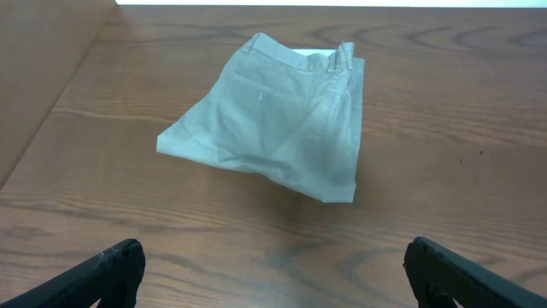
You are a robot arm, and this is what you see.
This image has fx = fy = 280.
Operator: 59 cm: is the cloth wider than that?
Robot: no
